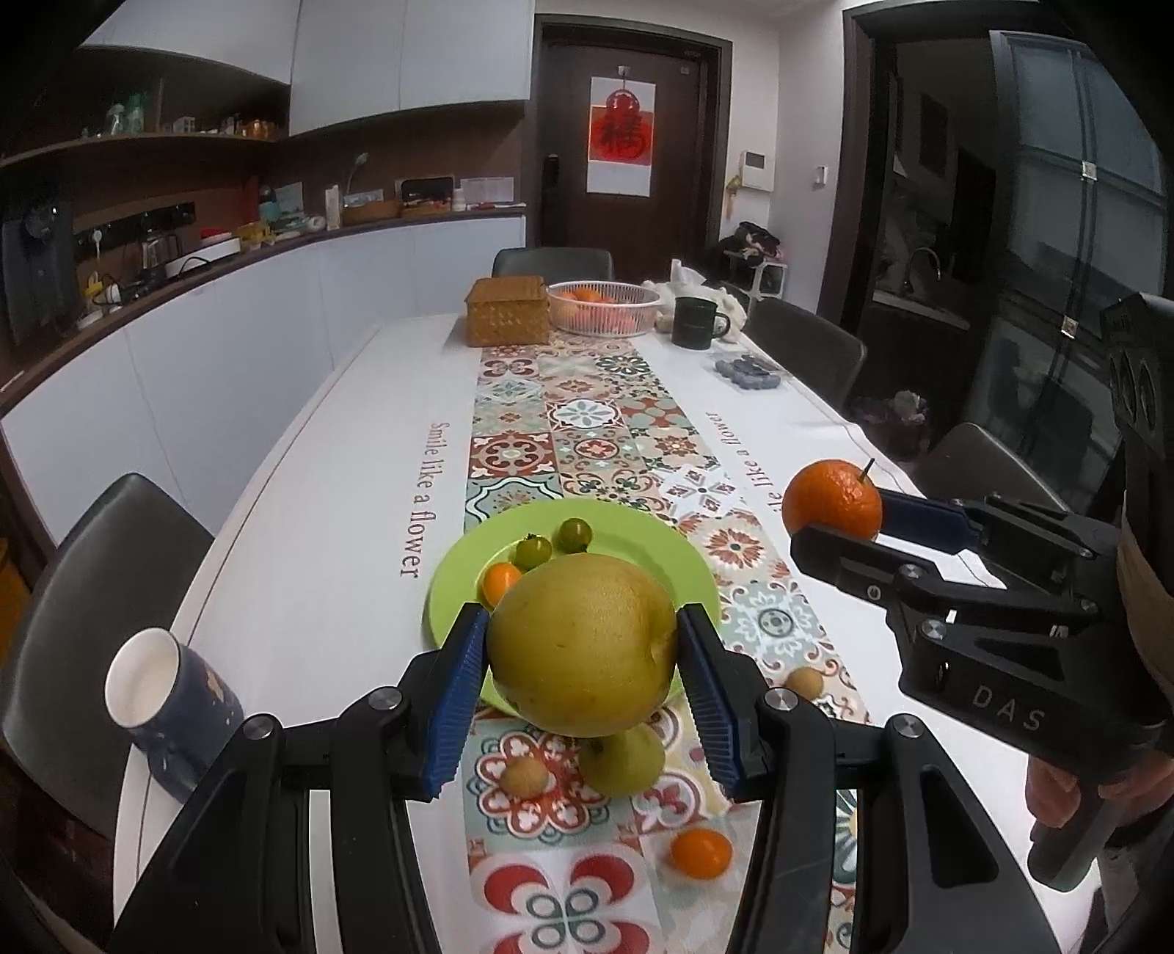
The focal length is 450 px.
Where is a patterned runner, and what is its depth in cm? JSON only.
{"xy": [569, 869], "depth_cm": 19.1}
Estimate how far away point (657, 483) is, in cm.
48.2
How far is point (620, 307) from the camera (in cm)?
83.1
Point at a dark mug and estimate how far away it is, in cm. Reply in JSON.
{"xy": [695, 316], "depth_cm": 82.5}
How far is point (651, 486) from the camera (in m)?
0.48
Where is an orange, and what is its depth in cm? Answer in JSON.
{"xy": [837, 494], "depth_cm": 13.9}
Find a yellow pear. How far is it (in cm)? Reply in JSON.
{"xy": [580, 643], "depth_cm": 9.3}
